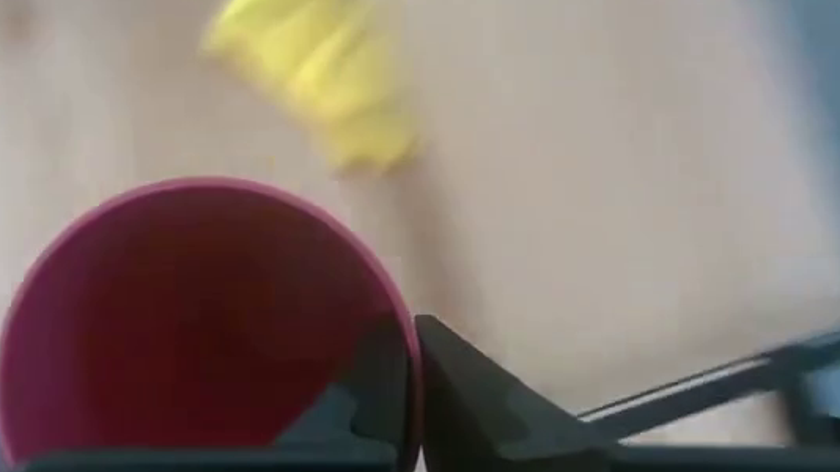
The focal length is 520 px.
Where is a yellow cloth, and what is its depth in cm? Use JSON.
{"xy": [293, 33], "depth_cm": 38.3}
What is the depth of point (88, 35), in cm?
39.6
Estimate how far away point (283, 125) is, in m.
0.394
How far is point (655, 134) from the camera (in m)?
0.364
